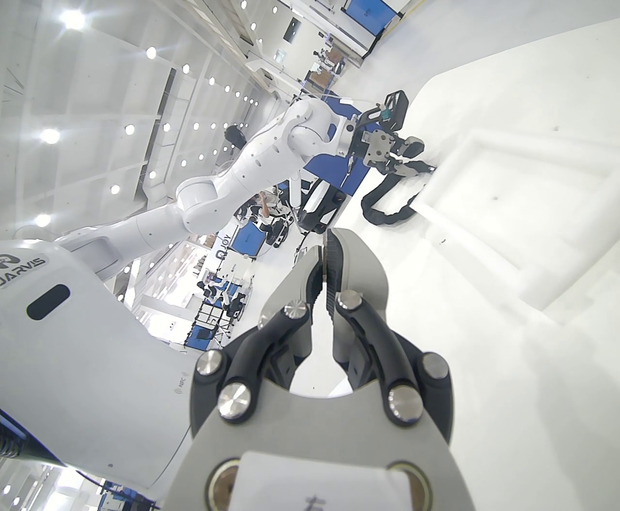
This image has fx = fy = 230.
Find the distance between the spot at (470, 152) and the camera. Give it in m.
0.368 m
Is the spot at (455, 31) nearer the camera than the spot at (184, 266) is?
yes
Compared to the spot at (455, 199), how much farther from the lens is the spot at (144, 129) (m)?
3.821 m
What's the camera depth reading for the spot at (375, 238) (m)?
0.542 m
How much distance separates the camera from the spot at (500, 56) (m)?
0.432 m
